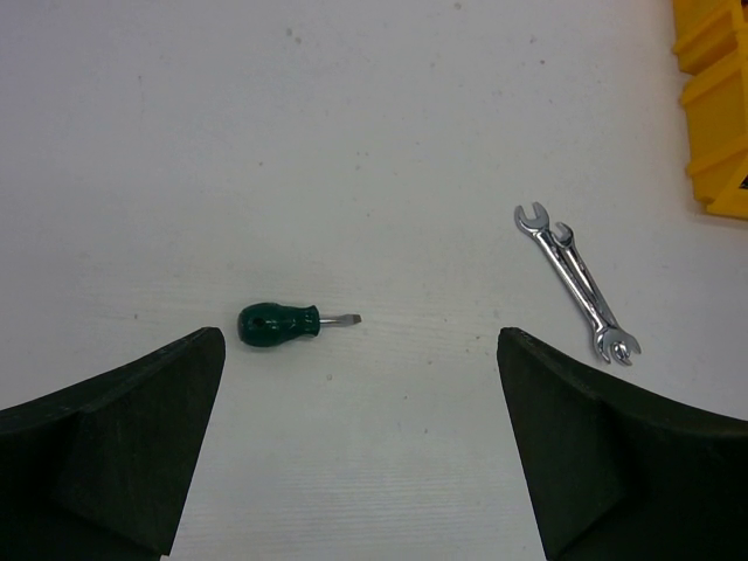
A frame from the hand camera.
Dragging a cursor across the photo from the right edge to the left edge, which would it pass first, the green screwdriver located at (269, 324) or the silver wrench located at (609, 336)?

the silver wrench

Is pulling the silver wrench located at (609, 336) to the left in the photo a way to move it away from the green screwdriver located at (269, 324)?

no

